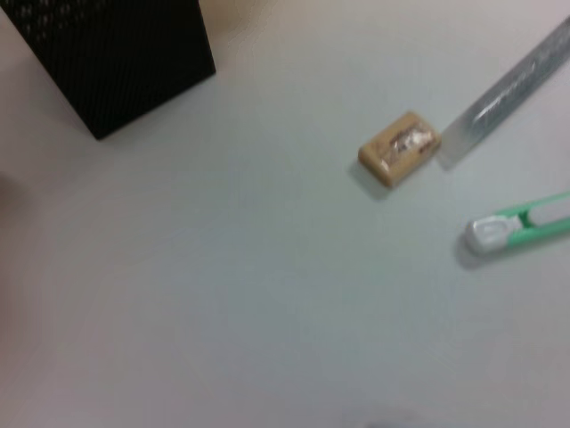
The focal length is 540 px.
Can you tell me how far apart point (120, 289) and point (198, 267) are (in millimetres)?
35

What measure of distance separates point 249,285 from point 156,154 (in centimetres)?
8.1

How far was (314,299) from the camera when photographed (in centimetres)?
23.5

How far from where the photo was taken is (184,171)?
26.1 centimetres

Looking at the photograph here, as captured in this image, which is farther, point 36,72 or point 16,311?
point 36,72

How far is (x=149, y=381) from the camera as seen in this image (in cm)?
22.6

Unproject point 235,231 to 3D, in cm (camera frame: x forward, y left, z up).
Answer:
(24.9, 2.0, -0.7)

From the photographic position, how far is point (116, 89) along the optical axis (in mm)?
249

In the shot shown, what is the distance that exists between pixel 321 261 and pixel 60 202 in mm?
126

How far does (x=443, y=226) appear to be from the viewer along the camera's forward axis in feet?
0.804

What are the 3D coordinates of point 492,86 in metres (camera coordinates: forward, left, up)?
(0.260, -0.102, 0.062)

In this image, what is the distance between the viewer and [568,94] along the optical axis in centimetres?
26.7

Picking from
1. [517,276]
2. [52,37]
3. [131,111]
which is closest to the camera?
[52,37]

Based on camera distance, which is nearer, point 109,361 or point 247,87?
point 109,361

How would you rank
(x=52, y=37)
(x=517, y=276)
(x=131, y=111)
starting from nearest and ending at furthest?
(x=52, y=37)
(x=517, y=276)
(x=131, y=111)

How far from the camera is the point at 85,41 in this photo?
21.9cm

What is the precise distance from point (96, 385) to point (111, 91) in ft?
0.423

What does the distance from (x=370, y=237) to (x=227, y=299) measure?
0.070 m

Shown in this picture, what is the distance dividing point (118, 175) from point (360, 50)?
138 mm

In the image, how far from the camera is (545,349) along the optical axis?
8.79 inches

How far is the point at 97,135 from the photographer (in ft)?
0.872

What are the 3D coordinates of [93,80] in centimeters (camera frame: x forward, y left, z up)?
(23.8, 8.1, 5.9)

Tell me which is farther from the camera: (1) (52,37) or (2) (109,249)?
(2) (109,249)
